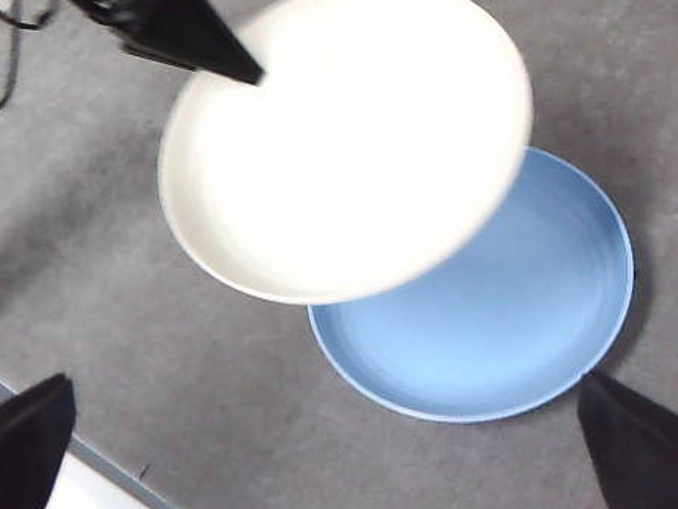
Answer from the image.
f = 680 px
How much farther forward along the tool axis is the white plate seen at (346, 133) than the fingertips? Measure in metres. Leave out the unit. 0.259
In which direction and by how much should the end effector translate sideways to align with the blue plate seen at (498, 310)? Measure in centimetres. 10.7 to the right
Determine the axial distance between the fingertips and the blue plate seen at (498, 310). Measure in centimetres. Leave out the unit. 27.6
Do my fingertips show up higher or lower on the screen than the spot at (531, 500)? Higher.
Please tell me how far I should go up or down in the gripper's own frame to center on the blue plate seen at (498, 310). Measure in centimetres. 13.0 down
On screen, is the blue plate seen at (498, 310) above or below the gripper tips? Above.
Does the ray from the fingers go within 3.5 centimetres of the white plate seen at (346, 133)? Yes.
